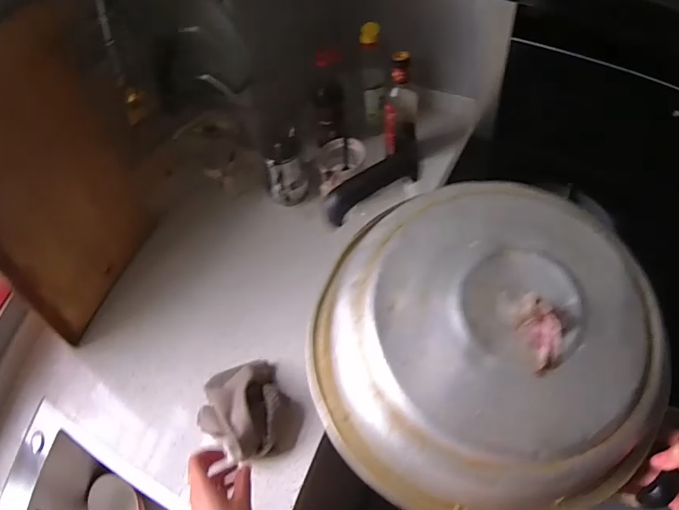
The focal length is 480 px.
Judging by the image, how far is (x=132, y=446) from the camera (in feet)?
2.271

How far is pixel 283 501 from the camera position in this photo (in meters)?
0.610

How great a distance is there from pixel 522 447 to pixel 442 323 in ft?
0.335

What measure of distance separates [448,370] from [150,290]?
0.686m

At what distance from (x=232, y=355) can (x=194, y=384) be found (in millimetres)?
81

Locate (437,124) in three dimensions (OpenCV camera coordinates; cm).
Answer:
(21.4, -30.0, 107.0)

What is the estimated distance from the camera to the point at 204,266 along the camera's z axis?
2.845 feet

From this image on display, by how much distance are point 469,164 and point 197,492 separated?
31.98 inches

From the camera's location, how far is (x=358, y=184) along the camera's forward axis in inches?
17.01

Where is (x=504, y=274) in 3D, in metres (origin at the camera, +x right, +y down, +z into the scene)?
(0.122, 0.014, 0.341)

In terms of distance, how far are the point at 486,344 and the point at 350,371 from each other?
0.330ft

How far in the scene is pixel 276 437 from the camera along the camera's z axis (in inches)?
25.28

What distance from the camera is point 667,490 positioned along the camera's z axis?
0.264 metres

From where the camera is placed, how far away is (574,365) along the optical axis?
0.982 feet

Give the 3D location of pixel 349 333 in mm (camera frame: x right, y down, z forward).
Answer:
(7, 57, 356)

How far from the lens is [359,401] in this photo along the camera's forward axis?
1.100 feet

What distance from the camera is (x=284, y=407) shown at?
0.651 meters
